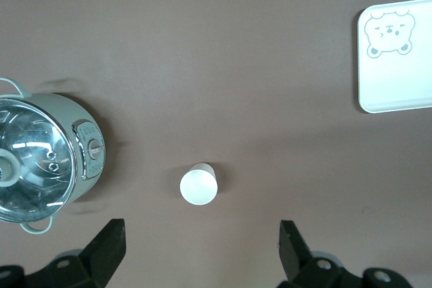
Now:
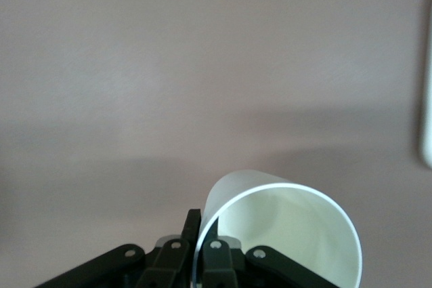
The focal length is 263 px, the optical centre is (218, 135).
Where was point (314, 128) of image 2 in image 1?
[298, 96]
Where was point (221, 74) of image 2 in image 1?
[245, 72]
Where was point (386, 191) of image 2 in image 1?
[342, 127]
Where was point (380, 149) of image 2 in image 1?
[336, 104]
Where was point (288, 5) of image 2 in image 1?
[278, 31]
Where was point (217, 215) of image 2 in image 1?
moved
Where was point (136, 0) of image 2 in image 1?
[198, 38]
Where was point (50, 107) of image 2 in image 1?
[158, 98]
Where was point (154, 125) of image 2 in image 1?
[212, 102]
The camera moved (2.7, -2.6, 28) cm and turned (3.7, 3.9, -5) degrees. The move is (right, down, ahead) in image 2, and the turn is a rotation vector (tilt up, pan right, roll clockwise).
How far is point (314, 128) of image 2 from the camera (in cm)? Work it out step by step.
Match in image 1: (298, 96)
Lens distortion: small
With the camera's turn undone = (298, 96) rotated by (-3.7, -3.9, 5) degrees = (281, 120)
Parallax in x = 281 - 314 = -33 px
Pixels from centre = 281 - 218 = 63 px
Depth = (focal length * move right - pixels from centre * move ahead) / parallax = (263 * 2.7 - 63 * 28) / (-33) = (710.1 - 1764) / (-33) = -1053.9 / (-33) = 31.9 cm
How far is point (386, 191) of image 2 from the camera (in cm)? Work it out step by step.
Match in image 1: (342, 127)
Lens distortion: small
With the camera's turn undone = (342, 127) rotated by (-3.7, -3.9, 5) degrees = (320, 154)
Parallax in x = 320 - 386 = -66 px
Pixels from centre = 320 - 218 = 102 px
Depth = (focal length * move right - pixels from centre * move ahead) / parallax = (263 * 2.7 - 102 * 28) / (-66) = (710.1 - 2856) / (-66) = -2145.9 / (-66) = 32.5 cm
